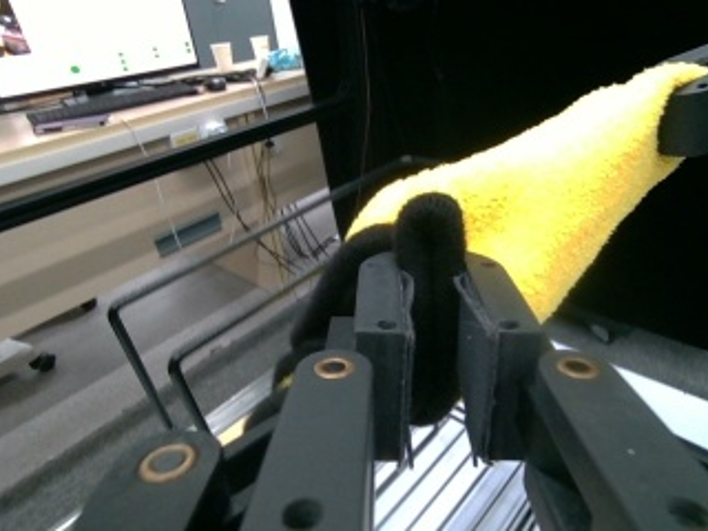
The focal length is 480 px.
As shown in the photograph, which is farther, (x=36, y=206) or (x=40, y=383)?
(x=40, y=383)

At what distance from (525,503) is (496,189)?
32.7 centimetres

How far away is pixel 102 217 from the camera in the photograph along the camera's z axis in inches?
50.26

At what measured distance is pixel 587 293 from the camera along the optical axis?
54.78 inches

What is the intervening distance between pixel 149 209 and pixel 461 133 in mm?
898

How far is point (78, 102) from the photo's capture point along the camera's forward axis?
140.5 cm

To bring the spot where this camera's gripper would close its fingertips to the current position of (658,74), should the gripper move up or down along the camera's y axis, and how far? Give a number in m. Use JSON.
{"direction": "up", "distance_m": 0.068}

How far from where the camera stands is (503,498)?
0.377 metres

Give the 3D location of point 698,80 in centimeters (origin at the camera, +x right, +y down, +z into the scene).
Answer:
(10.6, -5.7, 14.1)

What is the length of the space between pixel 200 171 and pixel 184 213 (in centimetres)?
13.1

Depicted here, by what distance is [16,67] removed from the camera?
133.5cm

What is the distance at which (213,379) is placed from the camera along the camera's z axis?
1.522 m

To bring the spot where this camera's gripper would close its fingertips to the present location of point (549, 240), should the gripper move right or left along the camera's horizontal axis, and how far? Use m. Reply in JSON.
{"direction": "right", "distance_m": 0.042}

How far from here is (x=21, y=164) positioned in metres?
1.078

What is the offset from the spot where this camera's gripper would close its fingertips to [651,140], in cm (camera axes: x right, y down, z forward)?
(8.0, -4.8, 3.6)

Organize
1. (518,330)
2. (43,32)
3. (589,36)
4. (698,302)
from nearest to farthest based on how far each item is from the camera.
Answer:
(518,330) < (589,36) < (698,302) < (43,32)

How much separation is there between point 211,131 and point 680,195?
1223 mm

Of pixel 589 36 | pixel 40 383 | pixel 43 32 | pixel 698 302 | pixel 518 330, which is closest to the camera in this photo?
pixel 518 330

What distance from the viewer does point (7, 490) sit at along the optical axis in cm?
122.2

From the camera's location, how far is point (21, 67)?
1.341 m

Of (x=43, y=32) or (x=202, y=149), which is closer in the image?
(x=202, y=149)

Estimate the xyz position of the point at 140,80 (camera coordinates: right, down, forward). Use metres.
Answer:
(-0.671, -0.582, 1.542)

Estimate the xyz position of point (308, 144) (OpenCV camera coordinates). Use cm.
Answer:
(-15.5, -41.9, 168.1)

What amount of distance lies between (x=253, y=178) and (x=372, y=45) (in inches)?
21.95

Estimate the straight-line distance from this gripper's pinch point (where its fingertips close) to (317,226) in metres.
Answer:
1.854

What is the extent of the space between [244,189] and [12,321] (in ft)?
2.319
